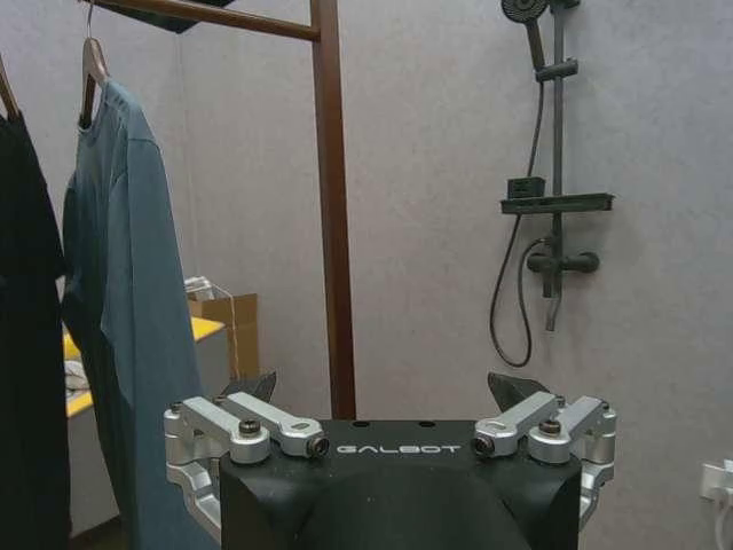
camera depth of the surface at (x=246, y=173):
2.20 m
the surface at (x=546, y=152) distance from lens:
1.30 m
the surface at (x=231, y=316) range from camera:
2.17 m
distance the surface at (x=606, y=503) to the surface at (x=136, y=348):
1.29 m
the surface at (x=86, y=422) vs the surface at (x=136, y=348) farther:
The surface at (x=86, y=422)
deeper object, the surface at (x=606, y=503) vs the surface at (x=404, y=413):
The surface at (x=404, y=413)
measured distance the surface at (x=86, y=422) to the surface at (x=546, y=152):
1.53 m
